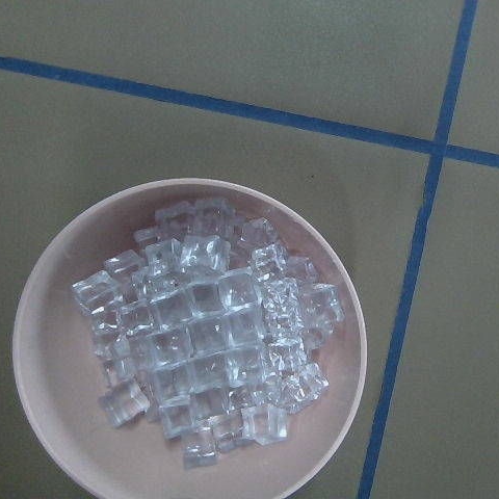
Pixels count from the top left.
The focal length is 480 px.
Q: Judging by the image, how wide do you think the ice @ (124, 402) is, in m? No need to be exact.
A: 0.03 meters
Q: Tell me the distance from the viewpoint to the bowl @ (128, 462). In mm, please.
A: 316 millimeters
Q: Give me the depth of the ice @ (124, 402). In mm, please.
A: 328 millimeters
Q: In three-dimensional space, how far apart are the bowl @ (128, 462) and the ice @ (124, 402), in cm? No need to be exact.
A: 4 centimeters
